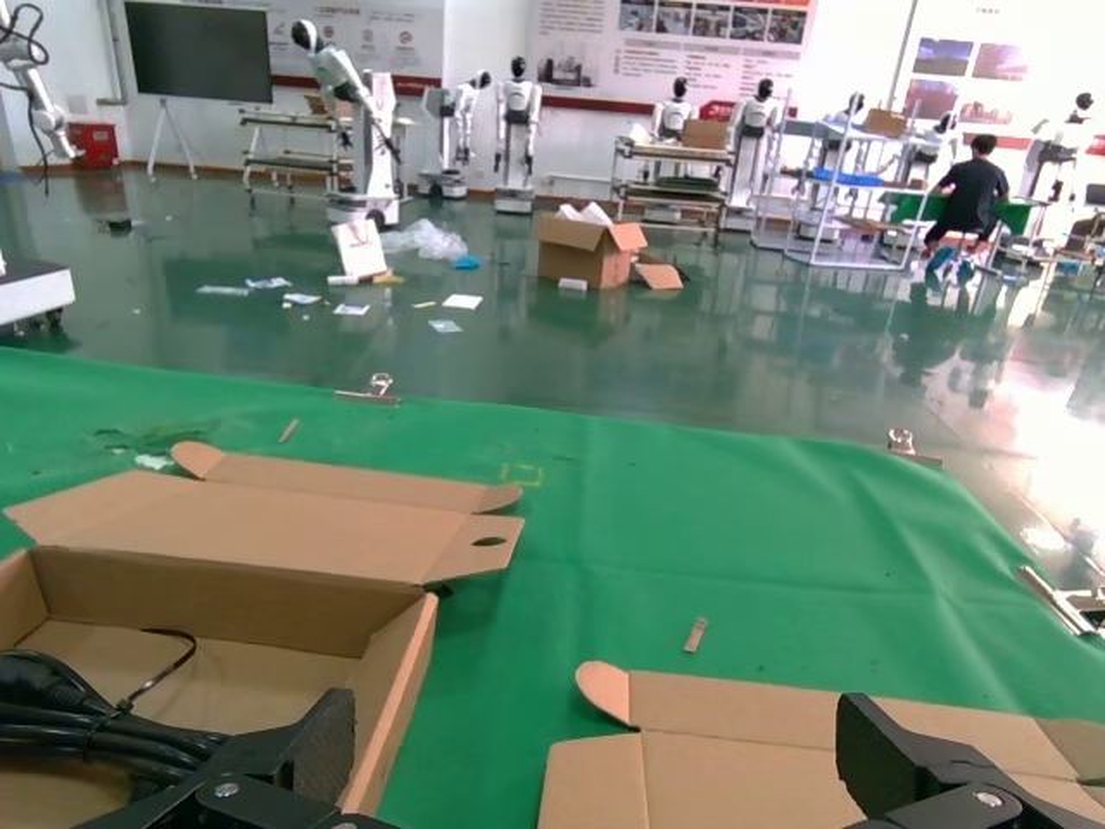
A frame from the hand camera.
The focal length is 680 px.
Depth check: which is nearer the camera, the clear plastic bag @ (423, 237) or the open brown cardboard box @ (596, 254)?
open brown cardboard box

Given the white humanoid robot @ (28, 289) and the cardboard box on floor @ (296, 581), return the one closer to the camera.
cardboard box on floor

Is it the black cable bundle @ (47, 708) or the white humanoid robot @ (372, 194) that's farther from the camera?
white humanoid robot

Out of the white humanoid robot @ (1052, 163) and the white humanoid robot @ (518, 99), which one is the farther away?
white humanoid robot @ (518, 99)

